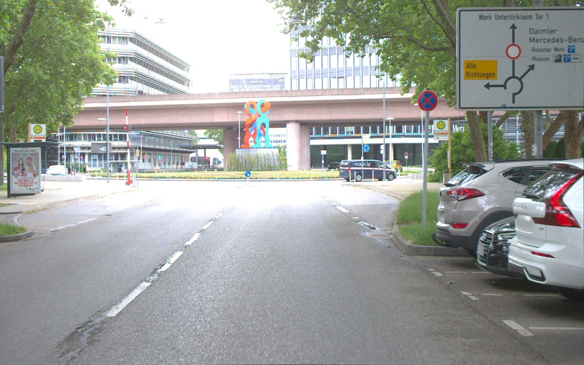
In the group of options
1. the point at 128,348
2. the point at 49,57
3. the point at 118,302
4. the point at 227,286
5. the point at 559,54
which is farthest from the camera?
the point at 49,57

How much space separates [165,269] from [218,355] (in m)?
7.19

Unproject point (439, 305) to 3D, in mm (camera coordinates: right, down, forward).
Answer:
(1649, 1379, 11454)

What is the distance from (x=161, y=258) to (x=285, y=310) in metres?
6.44

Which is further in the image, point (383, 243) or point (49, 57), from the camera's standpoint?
point (49, 57)

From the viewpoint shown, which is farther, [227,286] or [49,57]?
[49,57]

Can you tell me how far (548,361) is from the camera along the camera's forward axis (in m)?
8.28

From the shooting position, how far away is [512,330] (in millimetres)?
9767

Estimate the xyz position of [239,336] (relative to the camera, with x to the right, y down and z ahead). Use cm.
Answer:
(-46, 141, 938)

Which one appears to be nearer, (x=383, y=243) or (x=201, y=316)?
(x=201, y=316)

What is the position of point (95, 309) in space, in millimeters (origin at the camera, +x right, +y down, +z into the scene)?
(-2079, 1388, 11122)

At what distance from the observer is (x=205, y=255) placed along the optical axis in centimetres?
1755

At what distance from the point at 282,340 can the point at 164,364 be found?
1443mm

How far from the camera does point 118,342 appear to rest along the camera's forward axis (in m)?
8.90

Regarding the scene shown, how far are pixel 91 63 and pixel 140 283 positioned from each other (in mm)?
52757

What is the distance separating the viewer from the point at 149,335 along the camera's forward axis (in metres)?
9.40

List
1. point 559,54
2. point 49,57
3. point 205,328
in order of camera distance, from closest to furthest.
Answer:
point 205,328 → point 559,54 → point 49,57

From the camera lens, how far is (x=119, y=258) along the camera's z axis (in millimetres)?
17161

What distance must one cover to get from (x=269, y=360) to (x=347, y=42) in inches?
1435

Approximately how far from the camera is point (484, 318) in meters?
10.5

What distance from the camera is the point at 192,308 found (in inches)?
436

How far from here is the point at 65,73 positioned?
6324 cm

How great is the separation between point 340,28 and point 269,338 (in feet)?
106
